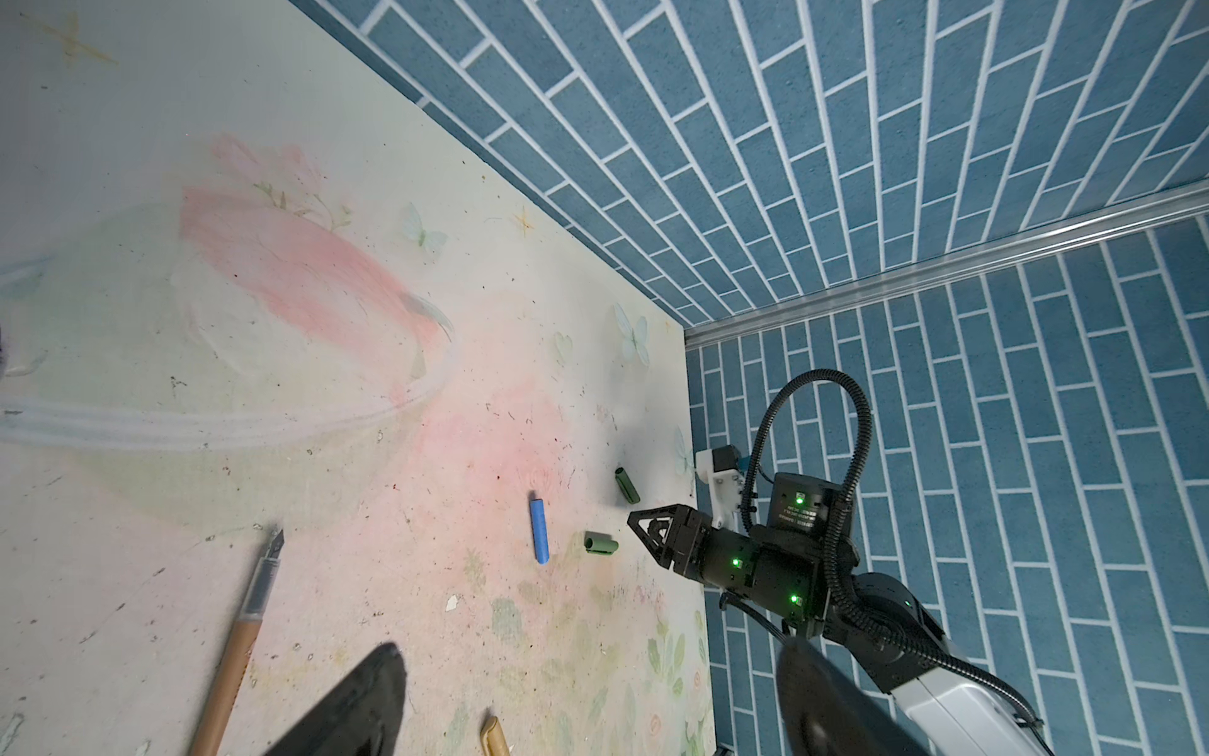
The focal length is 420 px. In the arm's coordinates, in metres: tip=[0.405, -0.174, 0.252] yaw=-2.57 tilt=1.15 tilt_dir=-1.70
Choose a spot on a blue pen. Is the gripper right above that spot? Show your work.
Blue pen: at (535, 505)
Going straight down, the gripper lands at: (210, 602)
Offset right in the picture ~ 0.239 m
Offset up in the picture ~ 0.065 m
Picture right, in the arm's axes = (cos(yaw), sin(yaw)) = (cos(-2.57), sin(-2.57)) = (-0.841, -0.541)
Picture up, in the arm's axes = (-sin(yaw), cos(yaw)) = (0.541, -0.841)
Move = offset right * picture right + offset up * picture up = 0.239 * (-0.841, -0.541) + 0.065 * (0.541, -0.841) = (-0.166, -0.184) m
New position = tip + move = (0.405, -0.174) + (-0.166, -0.184) = (0.239, -0.358) m
Length of the move = sqrt((-0.166)**2 + (-0.184)**2) = 0.248 m
Lined up (within 0.02 m)? 0.248 >= 0.02, so no
